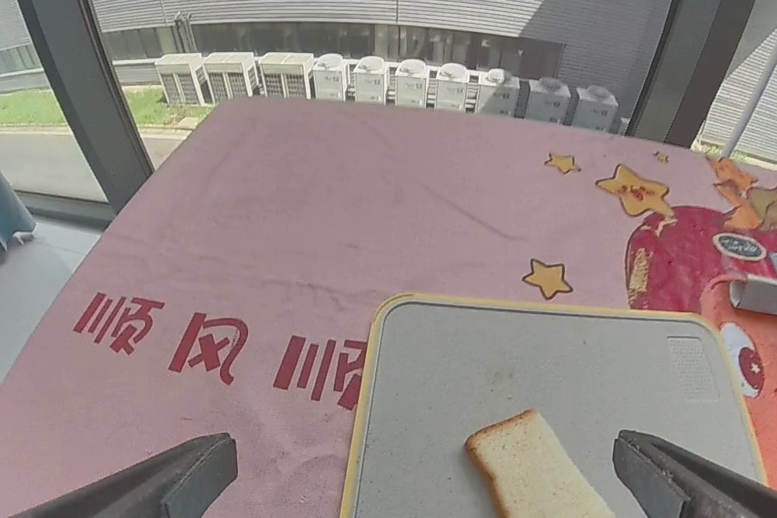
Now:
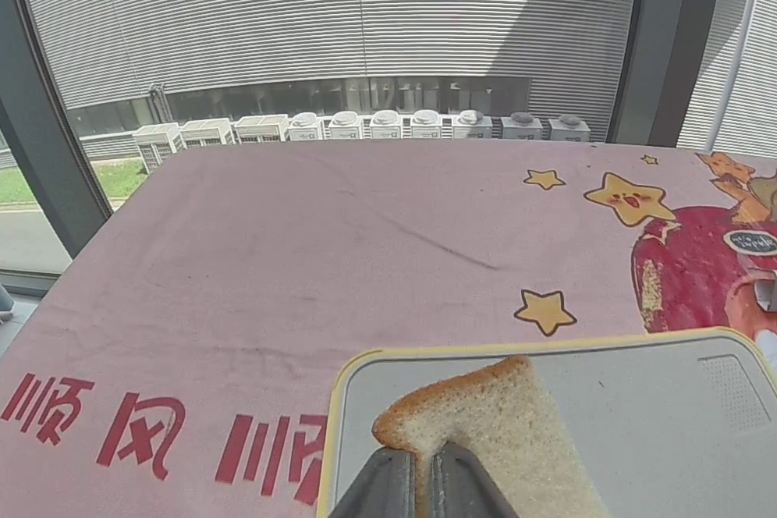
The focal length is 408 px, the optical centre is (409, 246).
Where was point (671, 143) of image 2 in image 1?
[690, 135]
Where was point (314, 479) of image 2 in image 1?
[355, 390]
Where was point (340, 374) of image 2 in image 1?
[378, 311]
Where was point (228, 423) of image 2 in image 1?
[285, 342]
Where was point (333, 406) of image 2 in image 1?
[372, 336]
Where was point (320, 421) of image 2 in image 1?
[360, 346]
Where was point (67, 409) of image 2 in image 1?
[139, 325]
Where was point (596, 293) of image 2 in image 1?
[592, 269]
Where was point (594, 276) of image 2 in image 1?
[593, 255]
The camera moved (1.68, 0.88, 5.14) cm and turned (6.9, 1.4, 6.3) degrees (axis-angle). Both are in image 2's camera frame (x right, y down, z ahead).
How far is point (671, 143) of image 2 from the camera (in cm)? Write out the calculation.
In image 1: (690, 135)
Lens distortion: too large to triangulate
Estimated depth ≈ 69.2 cm
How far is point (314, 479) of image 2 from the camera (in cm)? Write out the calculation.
In image 1: (355, 390)
Lens distortion: too large to triangulate
Estimated depth ≈ 17.2 cm
